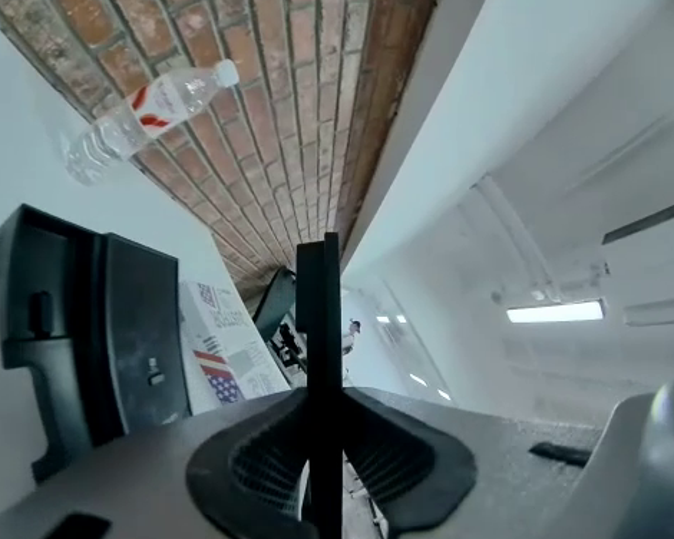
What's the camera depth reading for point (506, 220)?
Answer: 1.76 m
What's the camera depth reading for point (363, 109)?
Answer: 0.57 m
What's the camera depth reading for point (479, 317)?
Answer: 3.22 m
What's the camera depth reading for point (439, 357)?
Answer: 3.20 m
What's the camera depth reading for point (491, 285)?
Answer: 2.65 m
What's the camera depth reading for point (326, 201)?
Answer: 1.00 m
